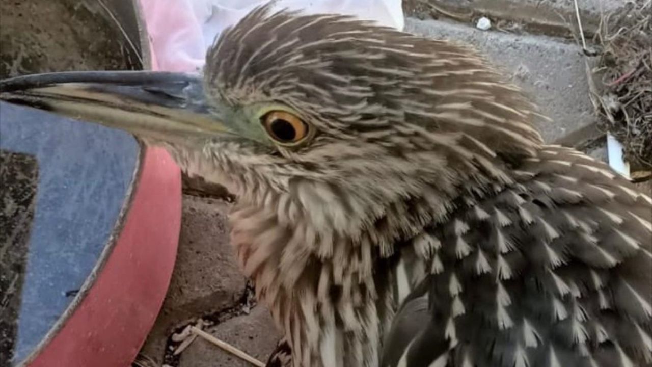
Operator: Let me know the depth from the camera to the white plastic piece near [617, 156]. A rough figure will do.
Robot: 80 centimetres
